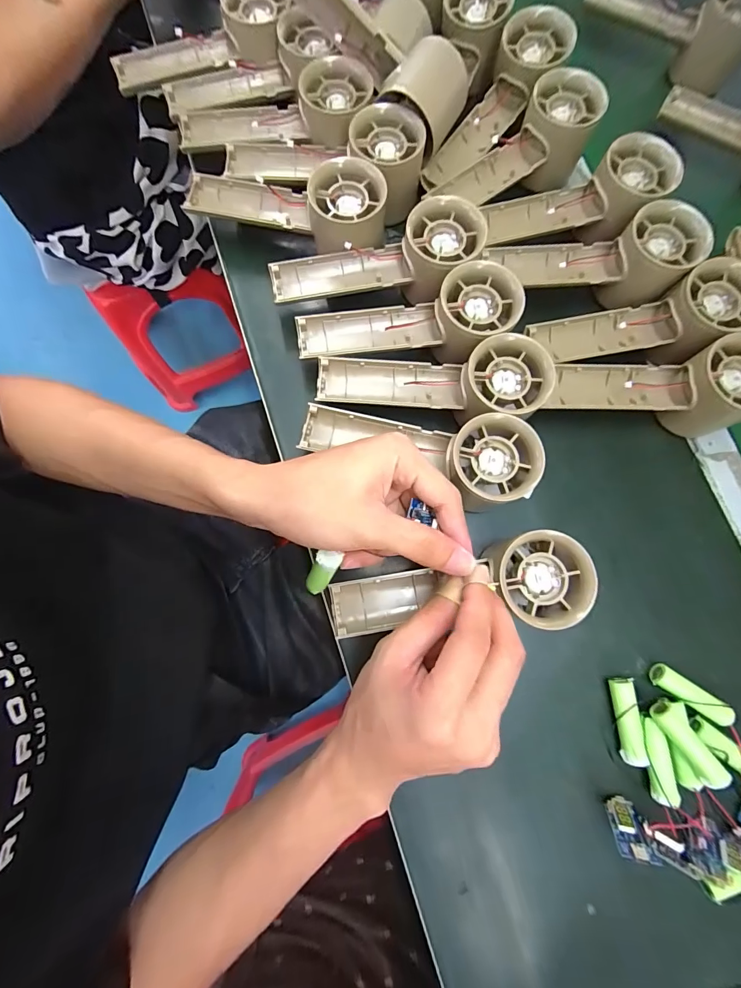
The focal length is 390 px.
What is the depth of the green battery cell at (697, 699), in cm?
26.1
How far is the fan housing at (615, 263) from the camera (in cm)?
29.2
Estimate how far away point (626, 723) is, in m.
0.249
